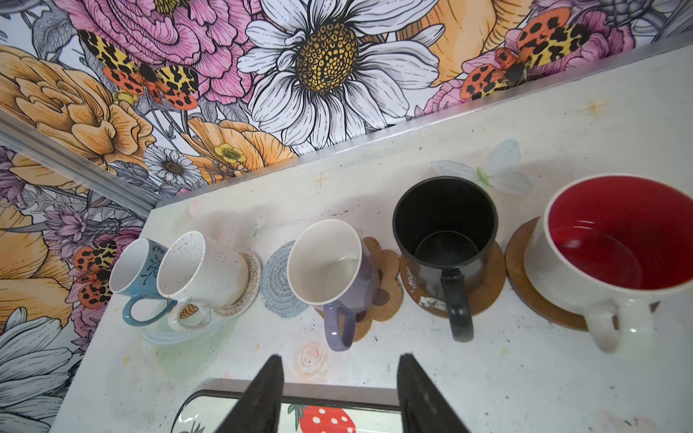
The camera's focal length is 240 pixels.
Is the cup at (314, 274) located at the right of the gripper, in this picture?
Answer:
no
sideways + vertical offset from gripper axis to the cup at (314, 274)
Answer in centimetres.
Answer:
left: 2.9 cm, down: 9.7 cm
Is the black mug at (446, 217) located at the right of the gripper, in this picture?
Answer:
yes
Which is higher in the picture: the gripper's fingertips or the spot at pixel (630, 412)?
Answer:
the gripper's fingertips
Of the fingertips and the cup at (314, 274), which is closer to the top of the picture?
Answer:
the cup at (314, 274)
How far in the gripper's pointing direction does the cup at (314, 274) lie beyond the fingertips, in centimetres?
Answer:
18.6 cm
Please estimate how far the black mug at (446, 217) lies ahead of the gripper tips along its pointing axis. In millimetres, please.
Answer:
176 mm
